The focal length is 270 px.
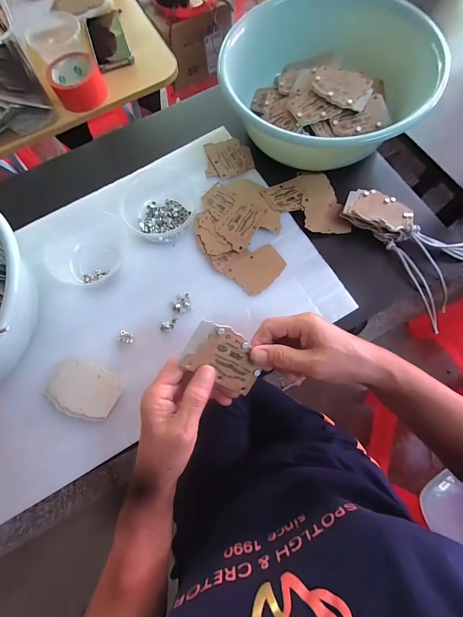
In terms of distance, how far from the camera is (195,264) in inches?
15.06

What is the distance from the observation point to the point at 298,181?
1.385 ft

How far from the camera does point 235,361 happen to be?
0.893 feet

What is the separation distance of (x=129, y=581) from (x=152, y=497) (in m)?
0.084

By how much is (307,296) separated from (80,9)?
2.868ft

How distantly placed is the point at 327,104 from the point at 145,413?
0.486 m

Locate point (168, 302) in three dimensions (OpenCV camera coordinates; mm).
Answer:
(-88, -8, 370)

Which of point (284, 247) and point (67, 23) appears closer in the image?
point (284, 247)

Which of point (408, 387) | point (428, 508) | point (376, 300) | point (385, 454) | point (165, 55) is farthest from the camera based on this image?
point (385, 454)

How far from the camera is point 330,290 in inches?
14.32

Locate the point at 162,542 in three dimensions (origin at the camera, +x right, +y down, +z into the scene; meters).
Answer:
(-0.067, 0.228, 0.259)

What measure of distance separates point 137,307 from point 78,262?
0.111 m

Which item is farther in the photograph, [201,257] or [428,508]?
[428,508]

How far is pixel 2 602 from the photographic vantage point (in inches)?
38.19

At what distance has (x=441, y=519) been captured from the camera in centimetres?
49.0

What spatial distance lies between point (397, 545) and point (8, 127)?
0.836 meters

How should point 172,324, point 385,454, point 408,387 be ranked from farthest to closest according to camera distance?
point 385,454 > point 172,324 > point 408,387

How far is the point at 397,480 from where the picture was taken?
101.3cm

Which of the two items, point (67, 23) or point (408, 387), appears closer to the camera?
point (408, 387)

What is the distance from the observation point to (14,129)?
0.536 m

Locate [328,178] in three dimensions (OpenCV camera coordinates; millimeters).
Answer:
(156, -209, 426)

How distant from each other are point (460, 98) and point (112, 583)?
0.833 meters

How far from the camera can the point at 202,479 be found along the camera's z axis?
1.421 ft
